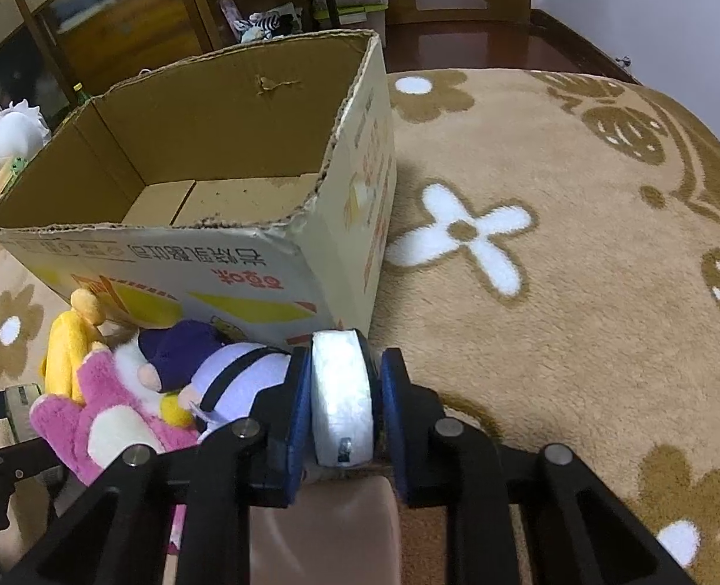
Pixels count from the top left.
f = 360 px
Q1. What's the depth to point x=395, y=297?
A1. approx. 0.199 m

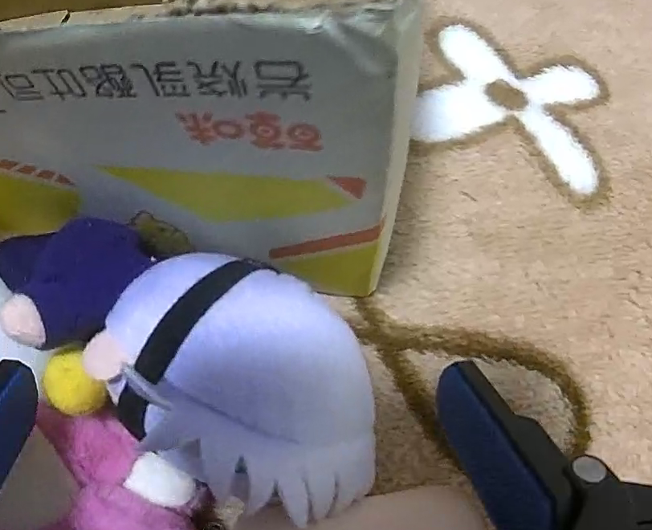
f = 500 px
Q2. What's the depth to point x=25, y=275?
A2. approx. 0.104 m

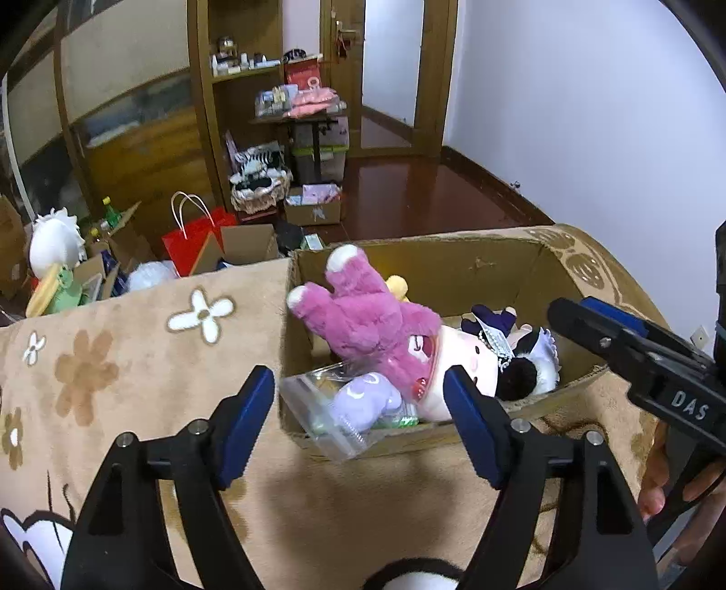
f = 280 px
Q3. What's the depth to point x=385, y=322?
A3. approx. 0.157 m

